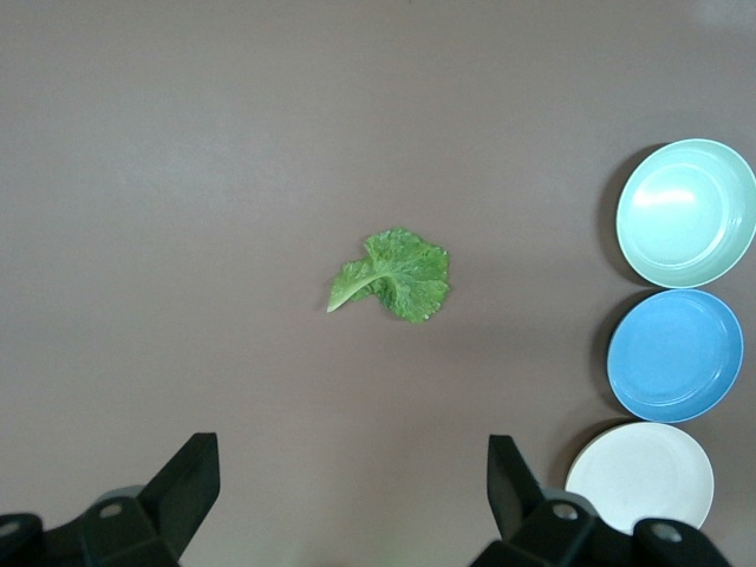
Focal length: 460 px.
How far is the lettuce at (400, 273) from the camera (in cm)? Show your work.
Actual span ≈ 14.3 cm
Edge pixels: (342, 266), (446, 279)
Apparent span = √((446 − 342)² + (279 − 266)²) = 105 px
Depth = focal length × actual span / apparent span = 460 × 14.3 / 105 = 62.6 cm
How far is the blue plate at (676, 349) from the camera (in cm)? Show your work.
Actual span ≈ 19.9 cm
Edge pixels: (624, 406), (725, 305)
Apparent span = √((725 − 624)² + (406 − 305)²) = 143 px
Depth = focal length × actual span / apparent span = 460 × 19.9 / 143 = 64.0 cm
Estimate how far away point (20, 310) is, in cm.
60.7
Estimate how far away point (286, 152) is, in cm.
59.3
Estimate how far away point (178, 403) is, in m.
0.641
